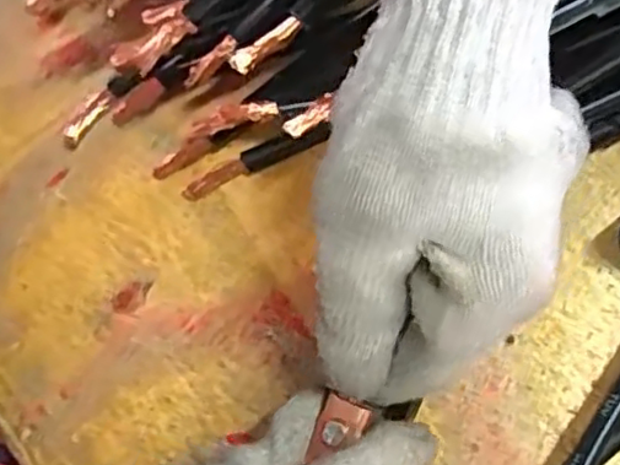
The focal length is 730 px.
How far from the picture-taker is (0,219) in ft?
1.05

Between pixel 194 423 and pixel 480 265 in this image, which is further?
pixel 194 423

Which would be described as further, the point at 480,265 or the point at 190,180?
the point at 190,180

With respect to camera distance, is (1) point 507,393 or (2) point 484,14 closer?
(2) point 484,14

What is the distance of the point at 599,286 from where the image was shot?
0.898 feet

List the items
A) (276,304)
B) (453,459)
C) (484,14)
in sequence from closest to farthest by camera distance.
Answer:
(484,14), (453,459), (276,304)

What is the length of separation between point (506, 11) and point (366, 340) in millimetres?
94

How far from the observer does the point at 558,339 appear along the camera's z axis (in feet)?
0.89

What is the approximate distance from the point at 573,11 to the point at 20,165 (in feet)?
0.75

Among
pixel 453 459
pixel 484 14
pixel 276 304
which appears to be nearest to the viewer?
pixel 484 14

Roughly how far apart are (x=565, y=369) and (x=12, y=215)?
9.02 inches

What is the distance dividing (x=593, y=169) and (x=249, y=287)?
0.15 meters

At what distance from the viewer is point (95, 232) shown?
0.31 metres

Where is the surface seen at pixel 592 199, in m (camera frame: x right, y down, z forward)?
(0.114, -0.014, 0.285)

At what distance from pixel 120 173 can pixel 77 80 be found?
0.05m

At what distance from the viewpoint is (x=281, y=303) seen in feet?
0.95

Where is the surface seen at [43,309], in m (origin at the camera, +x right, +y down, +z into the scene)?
(-0.102, 0.031, 0.305)

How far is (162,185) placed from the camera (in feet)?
1.03

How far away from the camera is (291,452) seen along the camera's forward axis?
0.22 metres

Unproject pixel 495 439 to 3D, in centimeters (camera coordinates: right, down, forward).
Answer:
(6.9, 7.7, 26.3)

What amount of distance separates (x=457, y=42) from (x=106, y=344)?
7.38 inches

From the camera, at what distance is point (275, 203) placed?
0.30 m

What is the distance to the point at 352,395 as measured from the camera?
0.711ft
